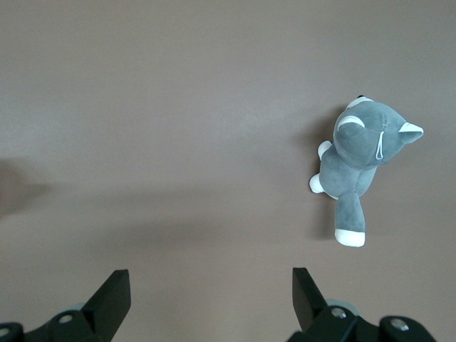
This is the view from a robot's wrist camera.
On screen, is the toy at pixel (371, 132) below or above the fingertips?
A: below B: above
B
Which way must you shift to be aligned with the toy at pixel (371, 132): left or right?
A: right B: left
A
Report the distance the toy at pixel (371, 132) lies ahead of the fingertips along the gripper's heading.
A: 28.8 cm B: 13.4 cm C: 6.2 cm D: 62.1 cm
A
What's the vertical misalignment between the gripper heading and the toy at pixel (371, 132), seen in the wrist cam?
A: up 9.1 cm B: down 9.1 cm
A
